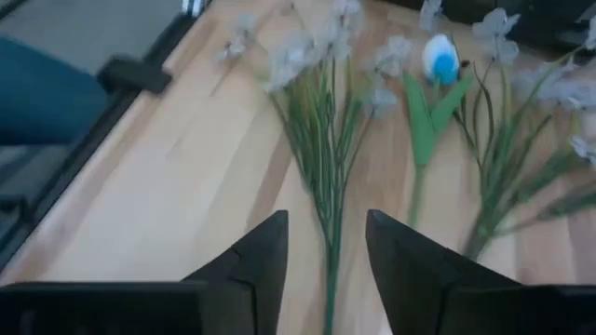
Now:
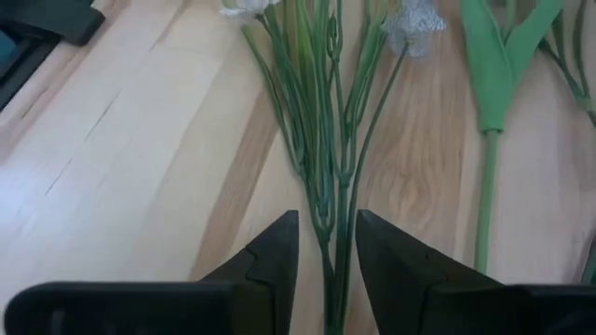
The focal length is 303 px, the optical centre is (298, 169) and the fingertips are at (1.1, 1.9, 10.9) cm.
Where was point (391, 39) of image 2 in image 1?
[364, 107]
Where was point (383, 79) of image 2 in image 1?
[359, 131]
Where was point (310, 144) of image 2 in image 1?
[314, 169]
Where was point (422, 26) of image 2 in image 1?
[383, 100]
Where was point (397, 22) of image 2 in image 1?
[368, 97]
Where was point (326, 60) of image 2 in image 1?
[324, 119]
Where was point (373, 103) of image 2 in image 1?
[353, 146]
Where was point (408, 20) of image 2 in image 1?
[374, 96]
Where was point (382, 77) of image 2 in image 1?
[358, 130]
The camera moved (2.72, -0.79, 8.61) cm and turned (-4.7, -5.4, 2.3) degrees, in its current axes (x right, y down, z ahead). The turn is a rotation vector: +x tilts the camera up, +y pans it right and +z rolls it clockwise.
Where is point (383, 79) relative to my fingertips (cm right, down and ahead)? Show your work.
In image 1: (359, 131)
Lens distortion: small
Corrected for the turn = (359, 131) rotated by (4.7, 5.4, -2.3) degrees = (388, 101)
Parallax in y = 101 - 79 = 22 px
Pixels from centre = 101 - 169 = -68 px
Depth = (focal length · move down - pixels from centre · move ahead) / parallax = (303 · (-0.79) - (-68) · 8.61) / 22 = (-239.37 - (-585.48)) / 22 = 346.11 / 22 = 15.7 cm
Right of the camera = (x - centre x) · depth / focal length = (383 - 298) · 15.7 / 303 = 4.4 cm
Down from the camera = (y - centre y) · depth / focal length = (79 - 169) · 15.7 / 303 = -4.7 cm
From the fingertips = (right, down, depth) - fingertips = (4.4, -4.7, 15.7) - (1.1, 1.9, 10.9) = (3.3, -6.6, 4.8) cm
Would closing now pinch that exact spot? no
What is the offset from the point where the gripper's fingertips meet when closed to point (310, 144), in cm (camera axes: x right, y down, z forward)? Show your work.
In image 1: (314, 169)
Lens distortion: small
Corrected for the turn = (314, 169) rotated by (4.7, 5.4, -2.3) degrees = (342, 143)
Parallax in x = 342 - 310 = 32 px
Pixels from centre = 342 - 298 = 44 px
Depth = (focal length · move right - pixels from centre · move ahead) / parallax = (303 · 2.72 - 44 · 8.61) / 32 = (824.16 - 378.84) / 32 = 445.32 / 32 = 13.9 cm
Right of the camera = (x - centre x) · depth / focal length = (310 - 298) · 13.9 / 303 = 0.6 cm
Down from the camera = (y - centre y) · depth / focal length = (144 - 169) · 13.9 / 303 = -1.1 cm
From the fingertips = (right, down, depth) - fingertips = (0.6, -1.1, 13.9) - (1.1, 1.9, 10.9) = (-0.5, -3.0, 3.0) cm
Would closing now pinch that exact spot? no
